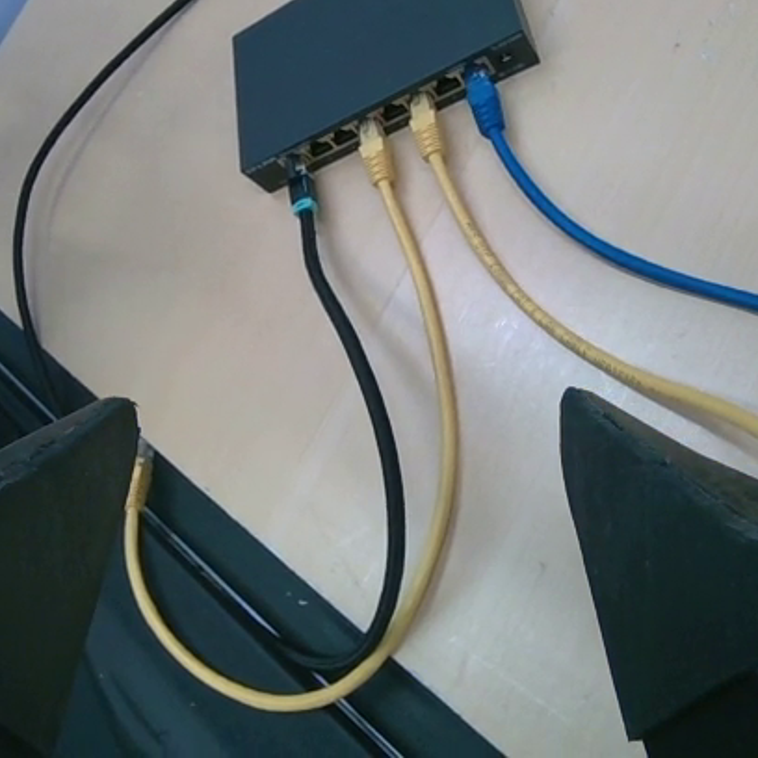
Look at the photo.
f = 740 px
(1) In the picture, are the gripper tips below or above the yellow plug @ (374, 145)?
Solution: below
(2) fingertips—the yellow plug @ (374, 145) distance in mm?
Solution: 227
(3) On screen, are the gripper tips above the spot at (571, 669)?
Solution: yes
